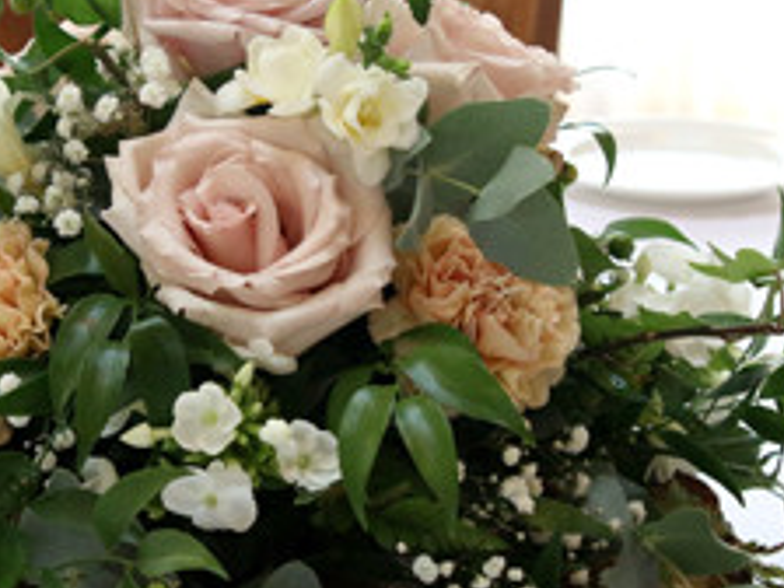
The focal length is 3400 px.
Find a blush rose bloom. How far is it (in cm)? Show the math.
Pixel: (253, 229)
Edge pixels: (110, 159), (383, 288)
Size in pixels = sqrt((383 - 110)**2 + (288 - 159)**2) = 302 px
True size ~ 9.6 cm
Depth = focal length * true size / size in pixels = 3400 * 9.6 / 302 = 108.1 cm
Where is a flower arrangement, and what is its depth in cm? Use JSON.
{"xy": [271, 369], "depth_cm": 107.4}
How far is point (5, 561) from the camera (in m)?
1.07
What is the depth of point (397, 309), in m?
1.10
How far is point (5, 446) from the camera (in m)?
1.13
